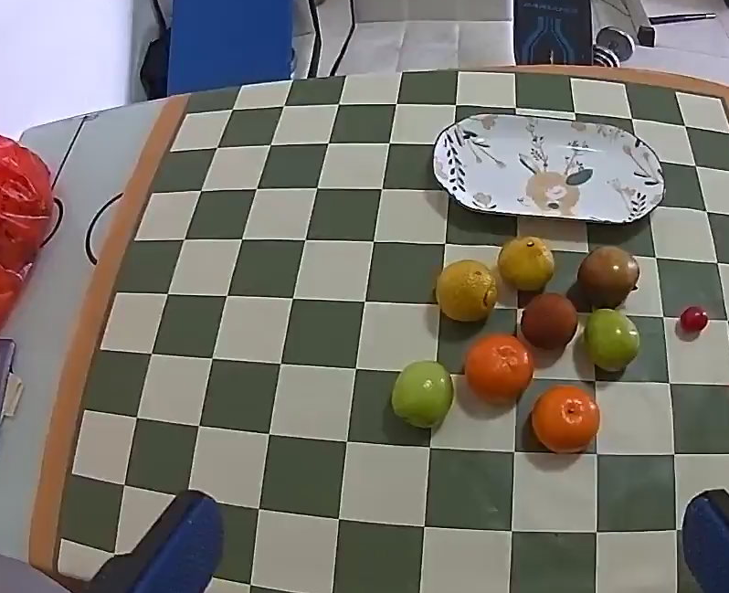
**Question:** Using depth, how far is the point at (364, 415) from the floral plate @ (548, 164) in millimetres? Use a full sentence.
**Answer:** Going straight from the point at (364, 415) to the floral plate @ (548, 164) covers 373 mm.

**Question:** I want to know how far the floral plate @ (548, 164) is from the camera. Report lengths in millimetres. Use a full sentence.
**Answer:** Looking through the camera, the floral plate @ (548, 164) is about 646 mm away.

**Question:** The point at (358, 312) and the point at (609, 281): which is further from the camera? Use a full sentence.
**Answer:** Comparing the point at (358, 312) with the point at (609, 281), the object at greater depth is the point at (358, 312).

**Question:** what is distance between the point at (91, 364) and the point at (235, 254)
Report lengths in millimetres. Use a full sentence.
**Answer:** Taking depth into account, the point at (91, 364) and the point at (235, 254) are 222 mm apart.

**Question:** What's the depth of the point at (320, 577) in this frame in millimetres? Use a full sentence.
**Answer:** The estimated depth of the point at (320, 577) from the camera is 473 mm.

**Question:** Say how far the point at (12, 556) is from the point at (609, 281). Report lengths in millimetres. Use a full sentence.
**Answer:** Taking depth into account, the point at (12, 556) and the point at (609, 281) are 745 mm apart.

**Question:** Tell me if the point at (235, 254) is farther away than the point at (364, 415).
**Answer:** yes

